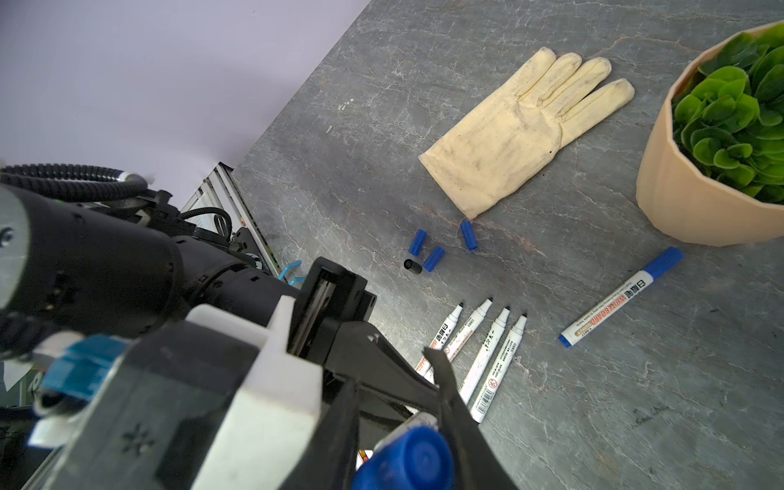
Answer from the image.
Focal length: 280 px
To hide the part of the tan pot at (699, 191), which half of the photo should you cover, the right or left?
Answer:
Right.
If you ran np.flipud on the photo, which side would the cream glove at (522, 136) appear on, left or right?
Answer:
Right.
